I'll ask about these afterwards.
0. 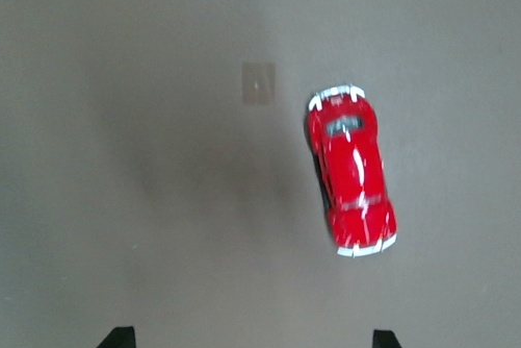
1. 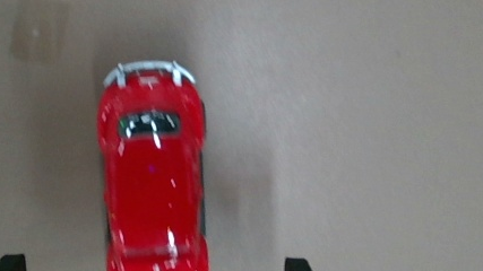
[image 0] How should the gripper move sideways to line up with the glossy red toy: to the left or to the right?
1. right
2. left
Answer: 1
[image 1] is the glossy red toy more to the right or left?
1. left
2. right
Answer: 1
